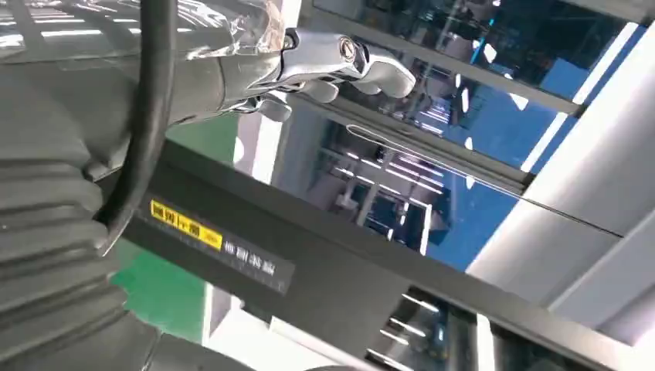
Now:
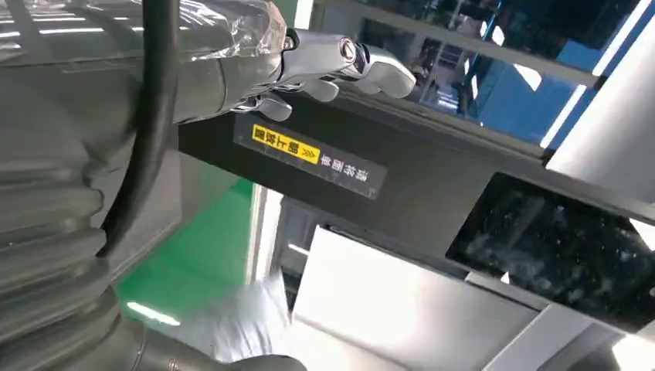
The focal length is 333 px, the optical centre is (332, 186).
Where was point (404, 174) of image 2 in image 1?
[313, 274]
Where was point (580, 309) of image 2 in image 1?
out of view
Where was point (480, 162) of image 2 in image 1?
[393, 275]
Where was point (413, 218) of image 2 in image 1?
[326, 319]
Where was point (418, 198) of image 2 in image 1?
[329, 300]
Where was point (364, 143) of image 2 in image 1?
[267, 237]
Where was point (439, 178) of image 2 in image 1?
[351, 284]
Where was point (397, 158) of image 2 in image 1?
[304, 257]
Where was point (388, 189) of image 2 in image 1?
[298, 287]
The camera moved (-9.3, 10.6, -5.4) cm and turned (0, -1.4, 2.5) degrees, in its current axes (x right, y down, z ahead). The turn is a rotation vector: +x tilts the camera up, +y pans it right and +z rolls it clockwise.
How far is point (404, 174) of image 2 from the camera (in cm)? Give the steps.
In image 1: (313, 274)
Lens distortion: small
Corrected for the turn = (313, 274) rotated by (0, 1.4, -2.5) degrees = (325, 274)
Disparity in y = 274 - 174 = 100 px
Pixels from centre = 274 - 186 = 88 px
Depth = (focal length * move down - pixels from centre * move ahead) / disparity = (333 * 10.6 - 88 * (-5.4)) / 100 = (3529.8 - (-475.2)) / 100 = 4005 / 100 = 40.0 cm
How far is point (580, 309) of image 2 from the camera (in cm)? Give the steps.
In image 1: out of view, so can't triangulate
Depth ≈ 39.6 cm
